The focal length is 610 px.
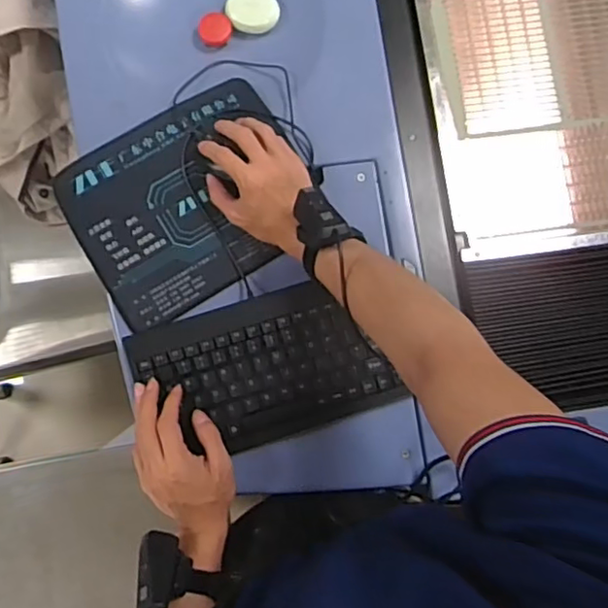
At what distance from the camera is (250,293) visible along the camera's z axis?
0.647m

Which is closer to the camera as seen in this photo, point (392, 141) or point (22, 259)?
point (392, 141)

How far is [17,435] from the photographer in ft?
4.833

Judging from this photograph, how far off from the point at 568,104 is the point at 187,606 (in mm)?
687

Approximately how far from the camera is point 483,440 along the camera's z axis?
1.210 ft

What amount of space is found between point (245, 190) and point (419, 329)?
255 millimetres

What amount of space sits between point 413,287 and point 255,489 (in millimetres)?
295

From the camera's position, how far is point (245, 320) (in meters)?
0.632

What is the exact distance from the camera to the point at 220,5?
2.378ft

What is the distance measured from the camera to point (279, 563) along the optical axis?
58.9 cm

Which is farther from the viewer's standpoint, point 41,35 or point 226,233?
point 41,35

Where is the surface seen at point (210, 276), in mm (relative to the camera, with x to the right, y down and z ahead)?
(-102, -30, 657)

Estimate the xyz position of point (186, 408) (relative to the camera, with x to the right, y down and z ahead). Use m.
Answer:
(-0.119, 0.106, 0.613)

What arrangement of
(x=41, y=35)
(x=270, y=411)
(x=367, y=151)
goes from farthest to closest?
(x=41, y=35) > (x=367, y=151) > (x=270, y=411)

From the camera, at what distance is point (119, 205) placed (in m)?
0.663

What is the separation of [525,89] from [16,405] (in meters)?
1.327

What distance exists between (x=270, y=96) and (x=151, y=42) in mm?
155

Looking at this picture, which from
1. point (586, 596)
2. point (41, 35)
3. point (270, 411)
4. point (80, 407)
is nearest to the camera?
point (586, 596)

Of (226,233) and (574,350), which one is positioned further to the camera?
(574,350)

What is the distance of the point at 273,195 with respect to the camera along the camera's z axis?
1.982ft

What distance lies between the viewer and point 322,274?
1.932 feet

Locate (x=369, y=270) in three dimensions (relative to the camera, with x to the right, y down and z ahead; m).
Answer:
(0.056, -0.028, 0.520)

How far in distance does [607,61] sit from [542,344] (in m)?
0.436
